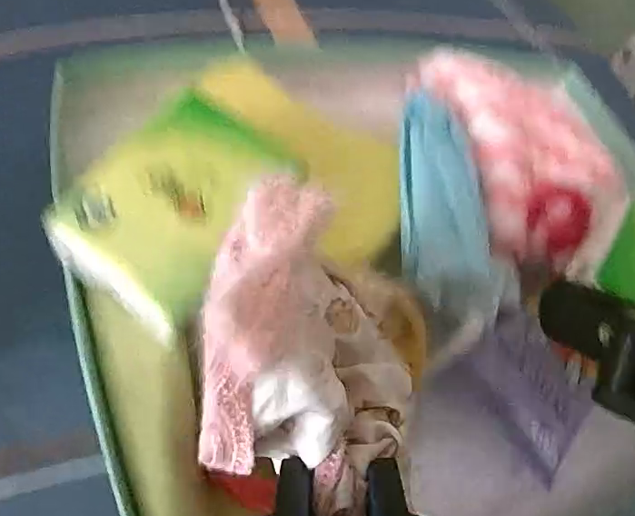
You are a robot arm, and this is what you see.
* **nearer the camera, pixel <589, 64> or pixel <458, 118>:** pixel <458, 118>
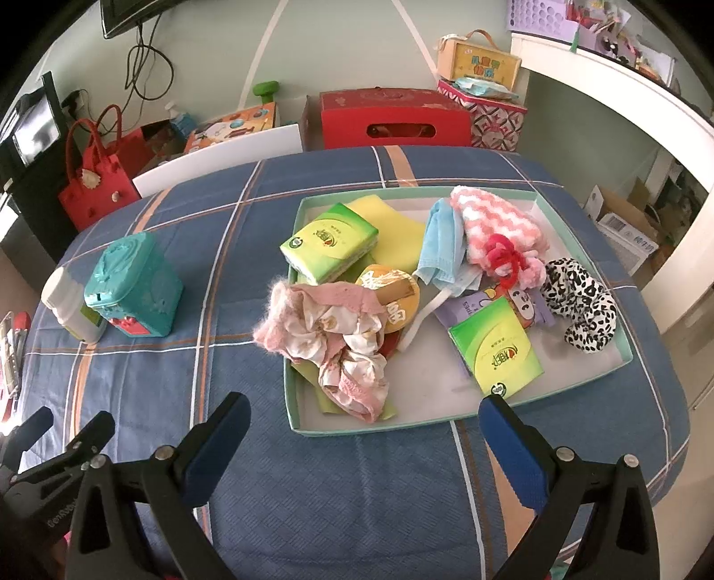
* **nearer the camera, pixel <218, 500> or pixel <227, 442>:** pixel <227, 442>
